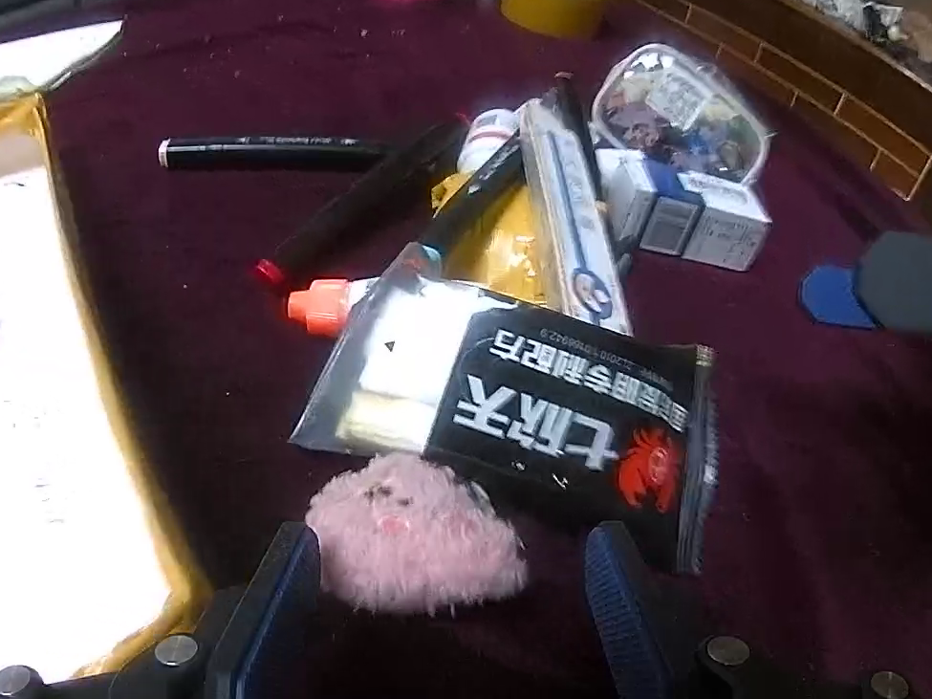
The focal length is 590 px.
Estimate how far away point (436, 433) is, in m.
0.155
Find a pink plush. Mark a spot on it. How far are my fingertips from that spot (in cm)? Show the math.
Where the fingertips would meet: at (445, 540), depth ~ 13.1 cm
Pink plush: at (414, 539), depth ~ 13.4 cm
Forward = object depth - fingertip depth = 13.4 - 13.1 = 0.3 cm
Right of the fingertips ~ -0.7 cm
Down from the fingertips ~ 0.1 cm
Straight-line distance = sqrt(forward**2 + right**2 + down**2) = sqrt(0.3**2 + (-0.7)**2 + 0.1**2) = 0.8 cm
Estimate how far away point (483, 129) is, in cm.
27.1
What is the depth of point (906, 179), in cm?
78.5
